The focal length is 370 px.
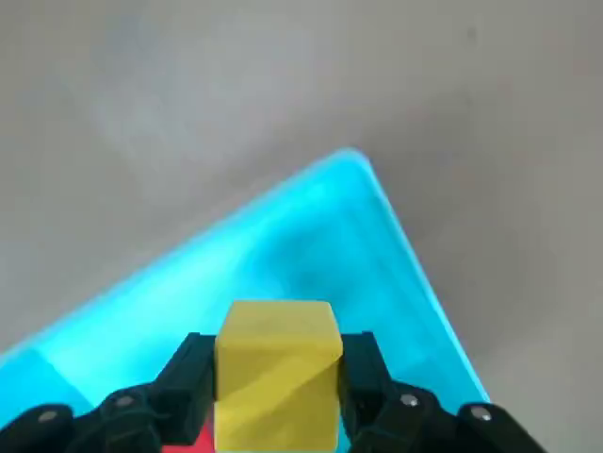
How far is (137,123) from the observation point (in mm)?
277

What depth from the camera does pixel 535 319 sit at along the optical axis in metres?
0.361

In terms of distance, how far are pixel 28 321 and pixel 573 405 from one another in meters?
0.550

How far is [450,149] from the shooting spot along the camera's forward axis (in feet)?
1.006

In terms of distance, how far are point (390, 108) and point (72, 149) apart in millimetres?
251

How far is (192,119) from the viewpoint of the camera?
0.919ft

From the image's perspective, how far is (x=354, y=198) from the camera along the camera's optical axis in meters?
0.288

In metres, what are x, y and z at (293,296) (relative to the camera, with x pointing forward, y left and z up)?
(0.327, 0.010, -0.059)

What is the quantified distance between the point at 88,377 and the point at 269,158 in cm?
25.8

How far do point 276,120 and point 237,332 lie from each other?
200 millimetres

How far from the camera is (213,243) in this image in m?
0.306

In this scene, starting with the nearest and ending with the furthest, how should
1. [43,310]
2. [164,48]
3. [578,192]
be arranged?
[164,48] < [43,310] < [578,192]

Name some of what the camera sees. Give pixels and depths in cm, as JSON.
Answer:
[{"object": "box wall", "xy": [396, 236], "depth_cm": 22.4}, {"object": "yellow block", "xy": [279, 373], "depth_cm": 12.4}]

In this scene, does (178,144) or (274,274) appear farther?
(274,274)

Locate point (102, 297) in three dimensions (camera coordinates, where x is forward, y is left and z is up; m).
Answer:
(0.310, 0.173, -0.058)

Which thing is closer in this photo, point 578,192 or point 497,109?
point 497,109

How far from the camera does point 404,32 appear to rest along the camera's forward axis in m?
0.279

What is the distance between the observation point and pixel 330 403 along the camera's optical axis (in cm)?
12.6
